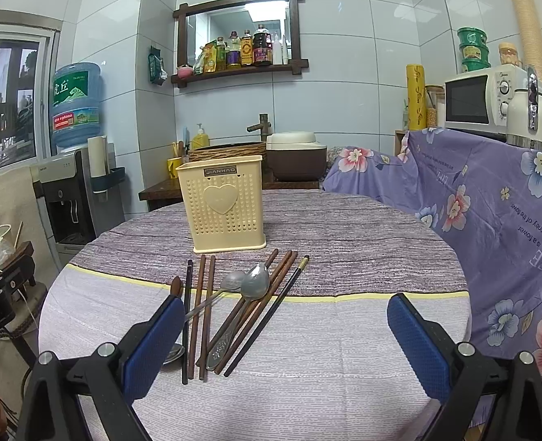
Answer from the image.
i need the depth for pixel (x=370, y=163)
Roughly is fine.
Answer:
888 mm
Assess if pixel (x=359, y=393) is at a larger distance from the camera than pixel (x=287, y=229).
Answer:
No
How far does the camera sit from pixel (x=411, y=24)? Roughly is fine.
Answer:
1008 mm
